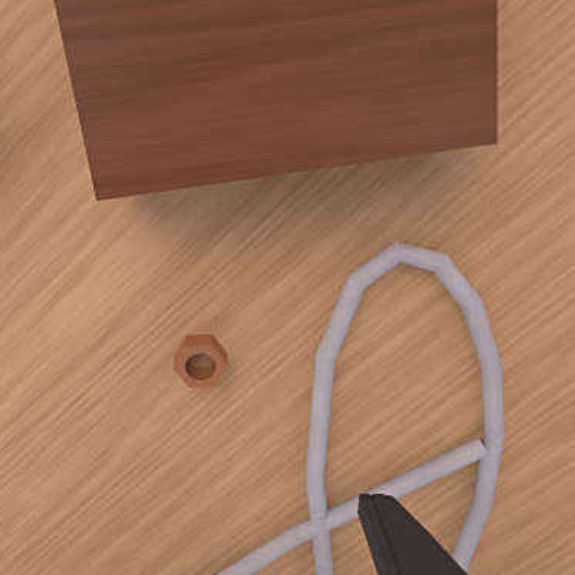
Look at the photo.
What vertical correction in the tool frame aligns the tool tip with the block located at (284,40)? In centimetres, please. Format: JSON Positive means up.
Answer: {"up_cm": 8.7}
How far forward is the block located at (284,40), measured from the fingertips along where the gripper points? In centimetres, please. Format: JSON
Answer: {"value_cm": 2.8}
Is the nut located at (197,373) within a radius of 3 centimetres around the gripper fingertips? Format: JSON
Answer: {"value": false}
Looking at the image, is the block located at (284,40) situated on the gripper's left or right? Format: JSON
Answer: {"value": "right"}
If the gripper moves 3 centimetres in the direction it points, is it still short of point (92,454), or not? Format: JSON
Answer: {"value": true}
